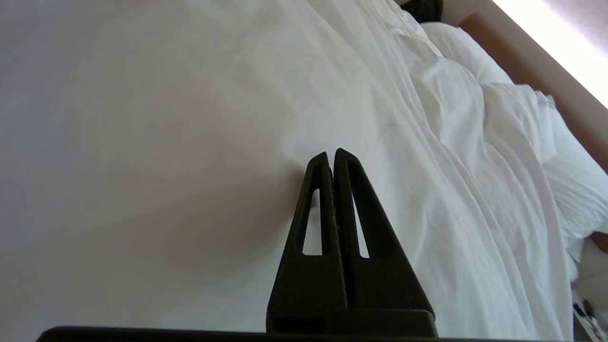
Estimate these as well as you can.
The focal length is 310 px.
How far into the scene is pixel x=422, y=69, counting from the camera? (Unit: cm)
53.2 cm
